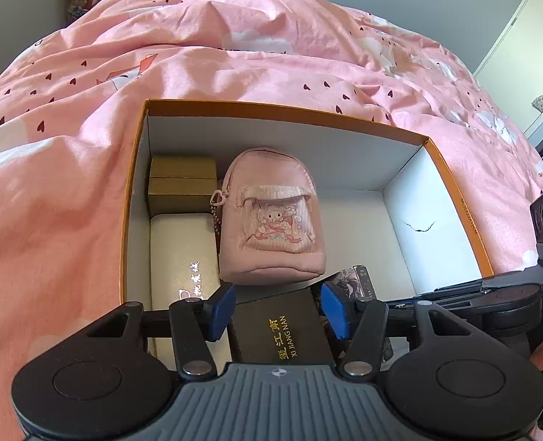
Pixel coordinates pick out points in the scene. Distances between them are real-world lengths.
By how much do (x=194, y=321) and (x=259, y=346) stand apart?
0.129m

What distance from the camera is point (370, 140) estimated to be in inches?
10.39

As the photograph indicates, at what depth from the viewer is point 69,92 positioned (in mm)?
264

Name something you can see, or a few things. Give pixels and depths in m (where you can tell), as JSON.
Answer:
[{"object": "gold-brown box", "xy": [182, 183], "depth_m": 0.217}, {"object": "pink mini backpack", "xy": [272, 227], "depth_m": 0.218}, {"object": "white glasses case", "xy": [182, 257]}, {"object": "illustrated card box", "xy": [355, 282]}]

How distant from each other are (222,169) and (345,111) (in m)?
0.201

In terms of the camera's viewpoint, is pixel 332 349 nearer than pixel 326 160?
Yes

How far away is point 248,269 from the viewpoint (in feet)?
0.647

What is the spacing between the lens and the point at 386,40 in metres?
0.608

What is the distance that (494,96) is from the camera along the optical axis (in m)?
1.564

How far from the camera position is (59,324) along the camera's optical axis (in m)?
0.138

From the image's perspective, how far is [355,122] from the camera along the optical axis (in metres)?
0.240

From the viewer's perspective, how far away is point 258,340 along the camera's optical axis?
19.7 cm

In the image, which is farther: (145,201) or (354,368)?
(145,201)

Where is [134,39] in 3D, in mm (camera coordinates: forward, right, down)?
(349, -238, -311)

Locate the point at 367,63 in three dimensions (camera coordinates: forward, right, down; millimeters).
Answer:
(509, 210, -349)

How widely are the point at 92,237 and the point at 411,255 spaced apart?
349 mm

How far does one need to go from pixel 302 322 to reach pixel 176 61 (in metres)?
0.358

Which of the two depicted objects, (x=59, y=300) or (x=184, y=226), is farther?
(x=184, y=226)
